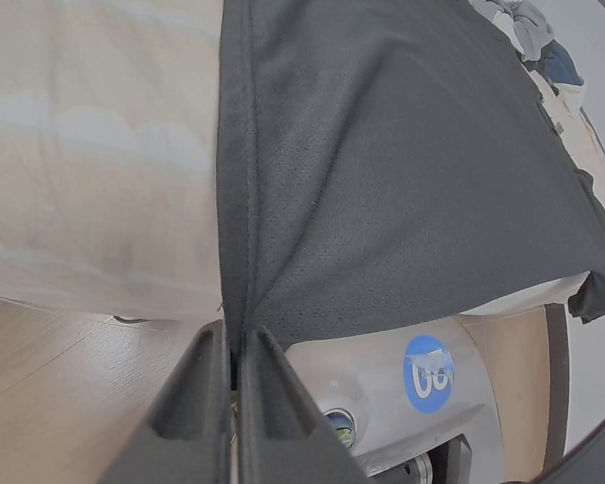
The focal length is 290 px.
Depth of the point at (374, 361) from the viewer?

32.4 cm.

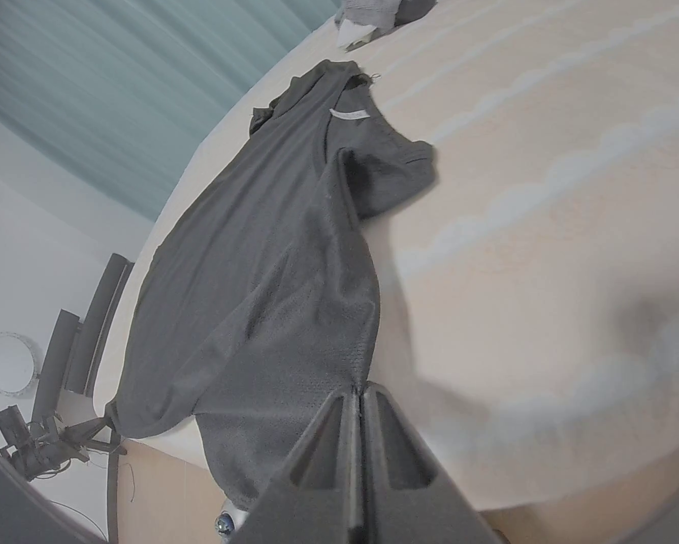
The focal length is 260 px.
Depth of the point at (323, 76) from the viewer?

32.0 cm.

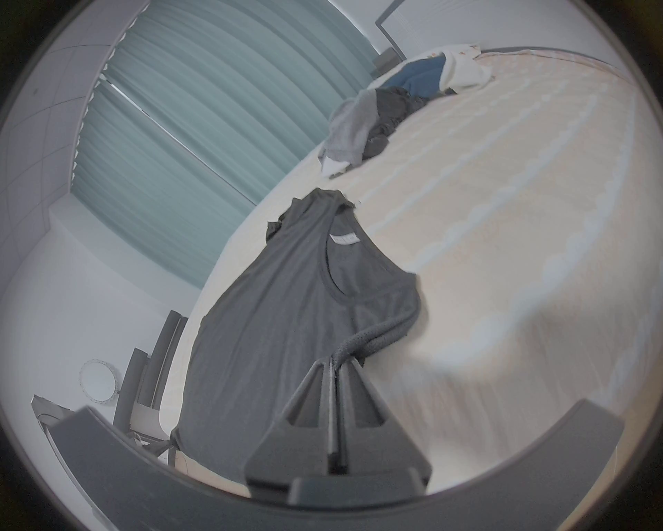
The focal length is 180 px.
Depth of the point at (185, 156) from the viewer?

118.9 cm.

